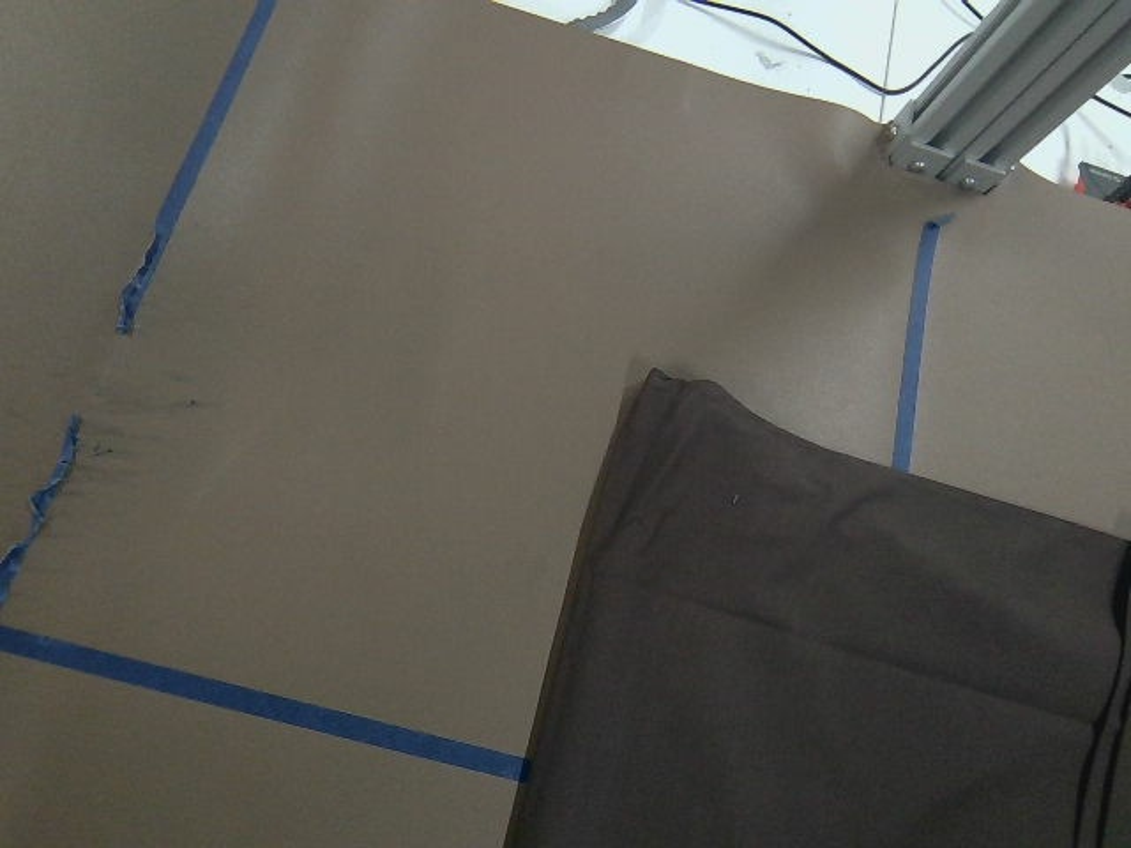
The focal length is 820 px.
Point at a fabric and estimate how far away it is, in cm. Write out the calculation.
Location: (826, 649)
Edges: (570, 603), (1114, 738)
Size in the image = sqrt((1114 - 570)^2 + (738 - 603)^2) = 561 px
Actual size: about 28.2 cm
Distance = focal length * actual size / size in the image = 820 * 28.2 / 561 = 41.2 cm
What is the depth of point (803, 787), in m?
0.379
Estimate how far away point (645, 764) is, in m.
0.370
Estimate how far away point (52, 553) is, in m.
0.360
